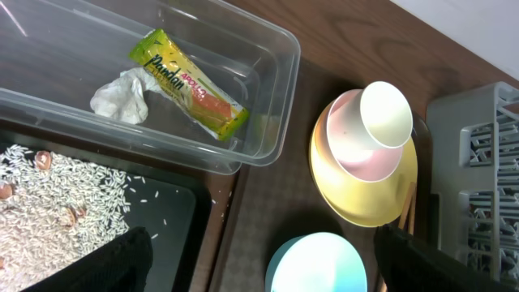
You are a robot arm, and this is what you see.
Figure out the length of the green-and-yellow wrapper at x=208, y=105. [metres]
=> 0.132 metres, roughly.
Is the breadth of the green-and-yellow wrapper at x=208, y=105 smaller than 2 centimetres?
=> Nope
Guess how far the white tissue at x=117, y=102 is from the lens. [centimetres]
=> Somewhere near 24.6 centimetres.
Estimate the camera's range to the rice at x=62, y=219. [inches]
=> I'd estimate 9.6 inches.
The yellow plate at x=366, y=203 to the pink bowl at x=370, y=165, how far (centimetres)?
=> My estimate is 6.0 centimetres.
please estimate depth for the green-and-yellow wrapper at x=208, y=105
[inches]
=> Estimated at 11.6 inches.
